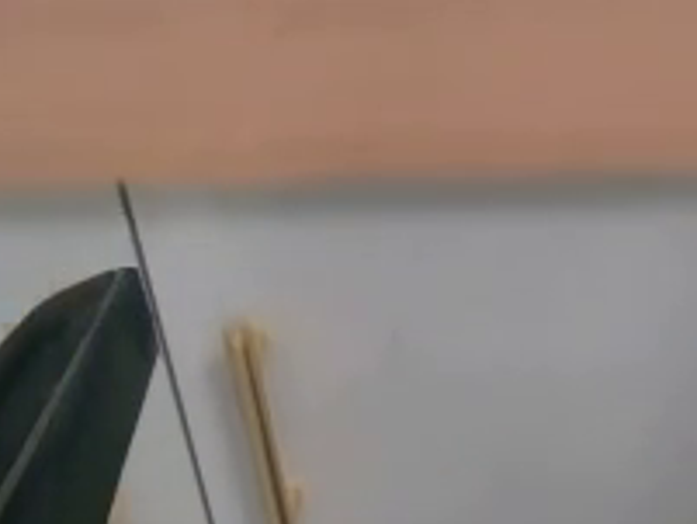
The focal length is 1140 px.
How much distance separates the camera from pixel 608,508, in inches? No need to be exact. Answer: 19 inches
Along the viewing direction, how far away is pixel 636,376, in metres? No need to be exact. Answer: 0.43 metres
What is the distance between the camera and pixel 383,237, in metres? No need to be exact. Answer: 0.40 metres
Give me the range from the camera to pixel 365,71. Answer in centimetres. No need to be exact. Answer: 40 centimetres
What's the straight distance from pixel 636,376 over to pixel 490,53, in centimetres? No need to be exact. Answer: 14 centimetres
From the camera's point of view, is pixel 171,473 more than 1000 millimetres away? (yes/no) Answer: no
